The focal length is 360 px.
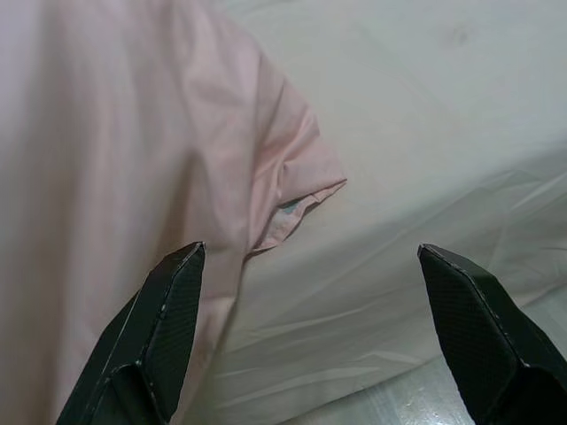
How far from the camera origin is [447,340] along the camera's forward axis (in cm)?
9.5

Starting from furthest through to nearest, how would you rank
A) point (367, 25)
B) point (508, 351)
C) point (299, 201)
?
point (367, 25)
point (299, 201)
point (508, 351)

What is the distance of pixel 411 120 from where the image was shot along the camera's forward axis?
0.31 m

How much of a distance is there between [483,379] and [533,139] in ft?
0.98

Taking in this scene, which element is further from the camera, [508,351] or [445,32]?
[445,32]

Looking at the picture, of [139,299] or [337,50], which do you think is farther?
[337,50]

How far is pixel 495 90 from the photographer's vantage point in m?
0.32

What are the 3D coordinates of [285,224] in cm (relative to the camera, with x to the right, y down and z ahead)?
(0.2, 1.3, 27.8)

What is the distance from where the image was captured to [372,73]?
35.3cm

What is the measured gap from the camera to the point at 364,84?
1.131ft

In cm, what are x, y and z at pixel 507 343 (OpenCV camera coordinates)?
(4.5, 2.7, 7.2)

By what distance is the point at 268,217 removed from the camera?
0.27 meters

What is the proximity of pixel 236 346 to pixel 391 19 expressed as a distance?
38.3 cm

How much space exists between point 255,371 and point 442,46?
0.37 meters

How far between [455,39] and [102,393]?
42.1 cm

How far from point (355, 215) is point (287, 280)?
0.07 metres

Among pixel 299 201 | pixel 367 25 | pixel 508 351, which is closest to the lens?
pixel 508 351

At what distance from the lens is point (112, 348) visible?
71 mm

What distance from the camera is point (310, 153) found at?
0.992 ft

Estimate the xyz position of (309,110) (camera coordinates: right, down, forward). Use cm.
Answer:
(2.3, -8.7, 32.1)

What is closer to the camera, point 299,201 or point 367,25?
point 299,201

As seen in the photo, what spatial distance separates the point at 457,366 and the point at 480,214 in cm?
28.3

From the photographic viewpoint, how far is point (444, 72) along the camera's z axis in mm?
338
